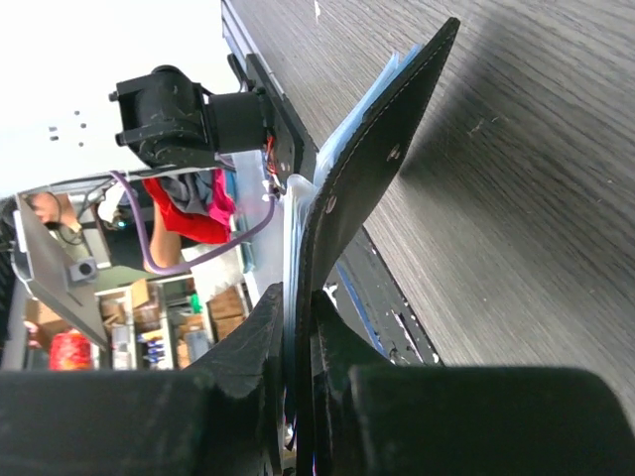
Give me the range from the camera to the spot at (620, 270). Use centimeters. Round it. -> 13
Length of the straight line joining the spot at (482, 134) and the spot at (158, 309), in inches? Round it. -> 164
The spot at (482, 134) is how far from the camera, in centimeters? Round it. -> 17
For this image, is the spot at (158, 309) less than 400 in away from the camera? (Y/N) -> Y
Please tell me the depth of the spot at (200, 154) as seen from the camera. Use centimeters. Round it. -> 42
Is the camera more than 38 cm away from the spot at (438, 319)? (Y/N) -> N
